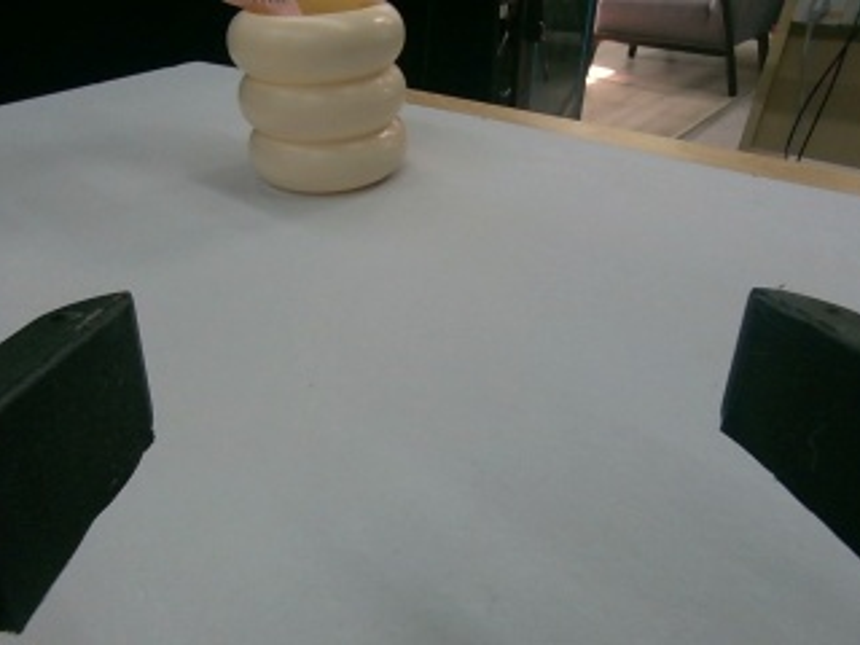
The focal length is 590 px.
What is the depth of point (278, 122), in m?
0.33
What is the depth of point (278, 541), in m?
0.17
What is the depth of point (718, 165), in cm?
42.6
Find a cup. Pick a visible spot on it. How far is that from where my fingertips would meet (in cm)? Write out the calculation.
Where the fingertips would meet: pixel (440, 356), depth ≈ 11.2 cm
Cup: pixel (321, 92), depth ≈ 32.2 cm
Ahead = object depth − fingertip depth = 32.2 − 11.2 = 21.0 cm
Right of the fingertips ≈ -4.9 cm
Down from the fingertips ≈ -13.3 cm
Straight-line distance = √(ahead² + right² + down²) = √(21.0² + (-4.9)² + (-13.3)²) = 25.3 cm
